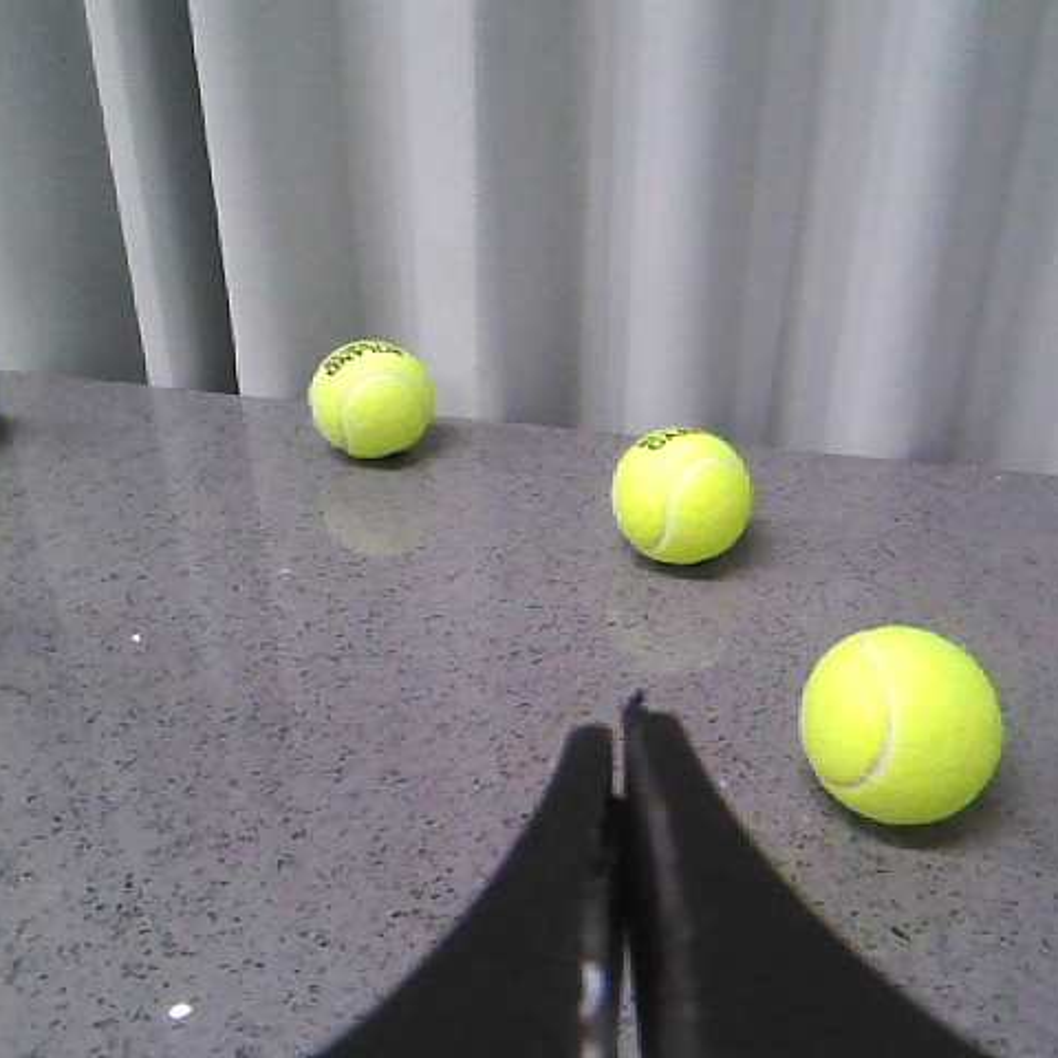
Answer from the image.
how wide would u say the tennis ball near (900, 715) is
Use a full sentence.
The real-world width of the tennis ball near (900, 715) is close to 2.6 inches.

